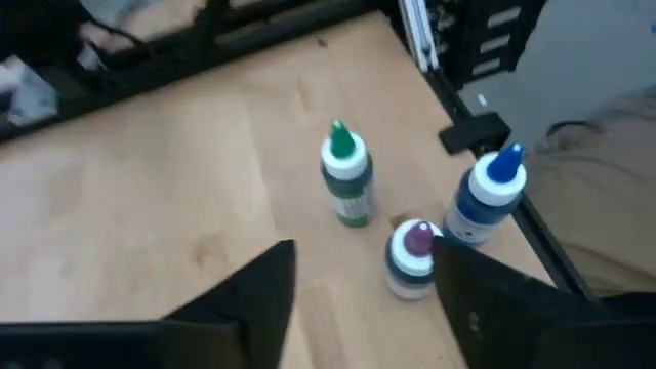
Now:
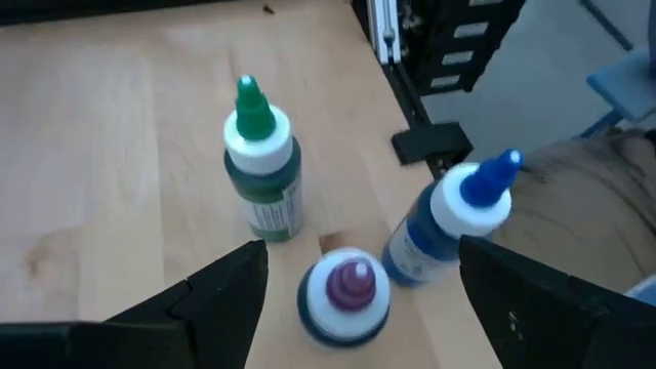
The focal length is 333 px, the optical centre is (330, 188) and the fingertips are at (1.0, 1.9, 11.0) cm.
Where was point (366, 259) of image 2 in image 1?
[427, 224]
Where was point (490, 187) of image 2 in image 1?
[507, 169]
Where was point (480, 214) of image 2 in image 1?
[504, 187]
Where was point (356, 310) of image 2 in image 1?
[425, 254]
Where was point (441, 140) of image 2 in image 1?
[481, 130]
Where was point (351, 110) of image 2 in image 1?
[401, 117]
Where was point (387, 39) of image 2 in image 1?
[425, 50]
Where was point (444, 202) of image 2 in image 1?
[477, 183]
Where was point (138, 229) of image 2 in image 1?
[259, 228]
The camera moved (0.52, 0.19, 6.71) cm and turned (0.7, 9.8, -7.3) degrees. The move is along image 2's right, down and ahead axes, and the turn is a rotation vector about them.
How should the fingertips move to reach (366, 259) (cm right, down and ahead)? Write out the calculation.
Same point in image 1: (427, 224)
Lens distortion: small
Corrected for the turn = (427, 224) rotated by (-0.7, -9.8, 7.3) degrees = (362, 235)
Disparity in y = 235 - 259 = -24 px
Pixels from centre = 235 - 188 = 47 px
Depth = (focal length × move down - pixels from centre × move ahead) / disparity = (333 × 0.19 - 47 × 6.71) / (-24) = (63.27 - 315.37) / (-24) = -252.1 / (-24) = 10.5 cm
Right of the camera = (x - centre x) × depth / focal length = (366 - 330) × 10.5 / 333 = 1.1 cm
Down from the camera = (y - centre y) × depth / focal length = (259 - 188) × 10.5 / 333 = 2.2 cm
Offset = (right, down, depth) - fingertips = (1.1, 2.2, 10.5) - (1.0, 1.9, 11.0) = (0.1, 0.3, -0.5) cm
Would the fingertips close on that exact spot? yes
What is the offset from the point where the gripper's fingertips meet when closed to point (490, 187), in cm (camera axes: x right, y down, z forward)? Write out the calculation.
Same point in image 1: (507, 169)
Lens distortion: small
Corrected for the turn = (507, 169) rotated by (-0.7, -9.8, 7.3) degrees = (440, 192)
Disparity in x = 440 - 490 = -50 px
Pixels from centre = 440 - 330 = 110 px
Depth = (focal length × move right - pixels from centre × move ahead) / disparity = (333 × 0.52 - 110 × 6.71) / (-50) = (173.16 - 738.1) / (-50) = -564.94 / (-50) = 11.3 cm
Right of the camera = (x - centre x) × depth / focal length = (490 - 330) × 11.3 / 333 = 5.4 cm
Down from the camera = (y - centre y) × depth / focal length = (187 - 188) × 11.3 / 333 = 0.0 cm
Offset = (right, down, depth) - fingertips = (5.4, 0.0, 11.3) - (1.0, 1.9, 11.0) = (4.4, -1.9, 0.3) cm
Would the fingertips close on that exact spot? maybe
